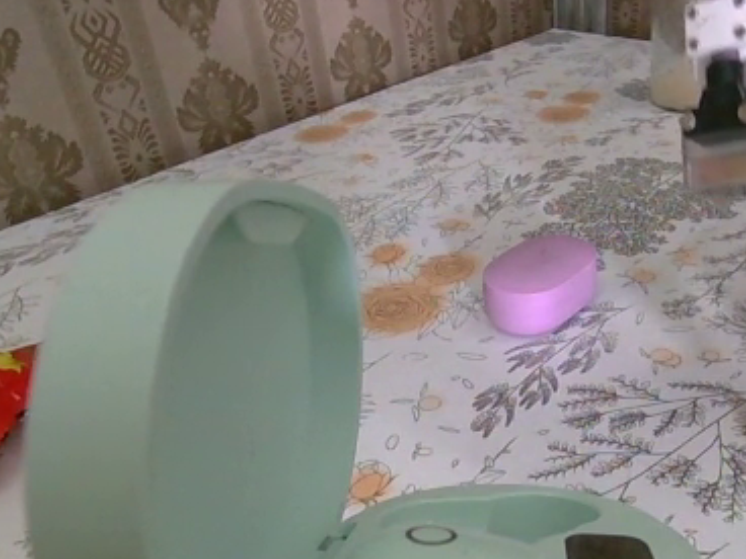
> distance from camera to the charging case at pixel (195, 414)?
63 millimetres
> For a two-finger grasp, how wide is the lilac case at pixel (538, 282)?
51 millimetres
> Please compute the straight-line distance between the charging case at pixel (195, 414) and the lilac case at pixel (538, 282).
282 millimetres
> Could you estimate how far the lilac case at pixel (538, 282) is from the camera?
340 millimetres
